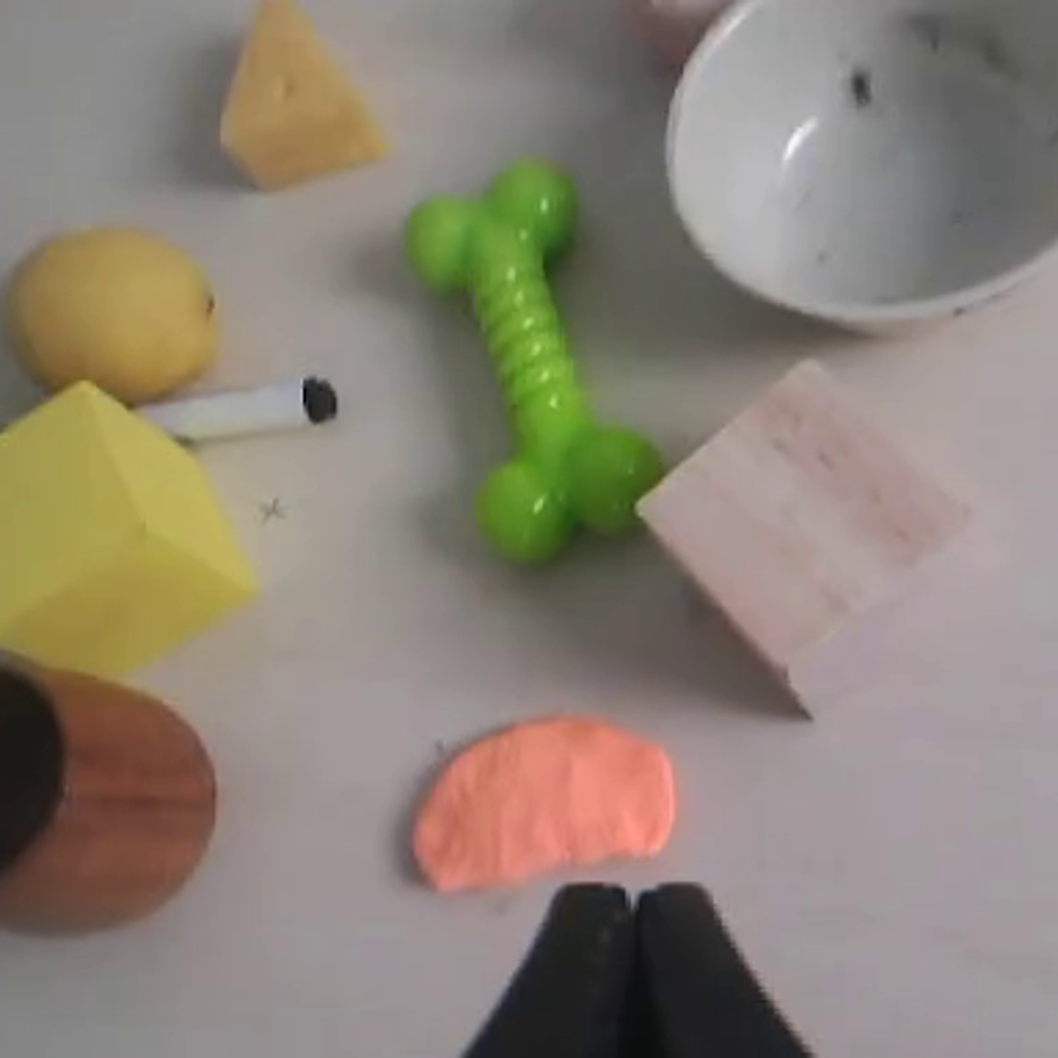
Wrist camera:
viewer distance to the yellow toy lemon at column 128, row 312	17.1 inches
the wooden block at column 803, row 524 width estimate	2.3 inches
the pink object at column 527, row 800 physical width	1.7 inches
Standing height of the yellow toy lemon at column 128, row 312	2.2 inches
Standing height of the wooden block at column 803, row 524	2.4 inches
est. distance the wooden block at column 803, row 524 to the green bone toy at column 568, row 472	3.5 inches
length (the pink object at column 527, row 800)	3.0 inches
